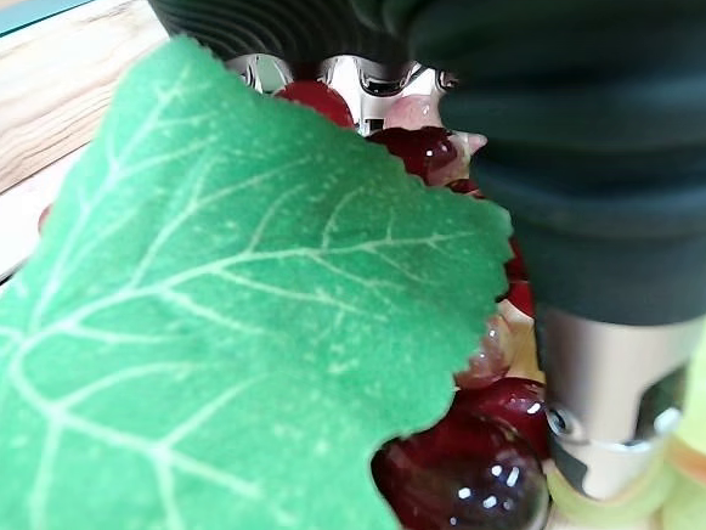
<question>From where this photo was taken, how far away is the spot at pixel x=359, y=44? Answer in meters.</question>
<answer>About 0.085 m.</answer>
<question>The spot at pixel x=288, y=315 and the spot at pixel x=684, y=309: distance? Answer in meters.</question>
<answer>Just about 0.063 m.</answer>
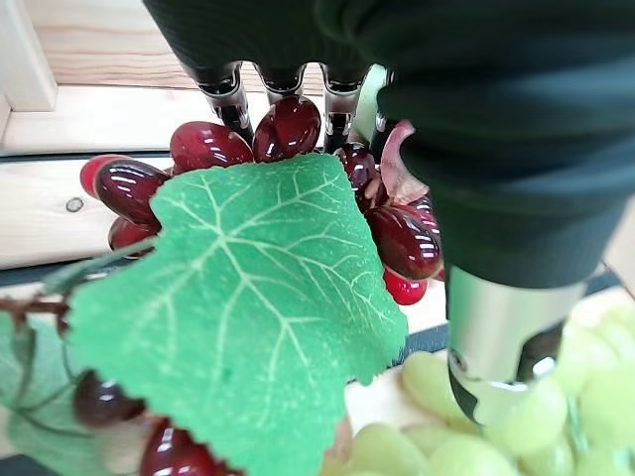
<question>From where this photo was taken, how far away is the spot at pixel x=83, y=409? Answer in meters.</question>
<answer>About 0.089 m.</answer>
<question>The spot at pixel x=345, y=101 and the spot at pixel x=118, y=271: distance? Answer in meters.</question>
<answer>Just about 0.106 m.</answer>
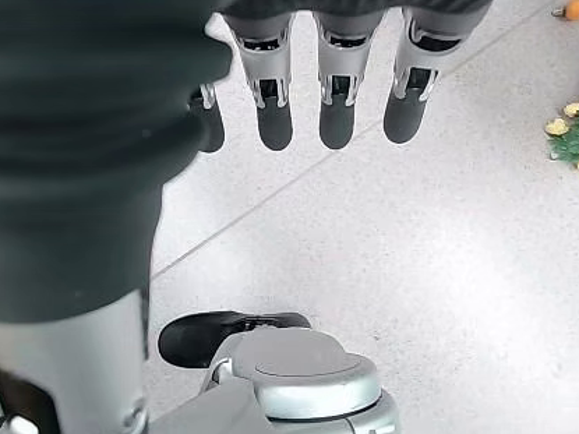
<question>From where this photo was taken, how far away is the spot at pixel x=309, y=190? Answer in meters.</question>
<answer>About 0.608 m.</answer>
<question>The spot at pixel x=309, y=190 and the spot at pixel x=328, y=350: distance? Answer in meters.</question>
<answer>Just about 0.377 m.</answer>
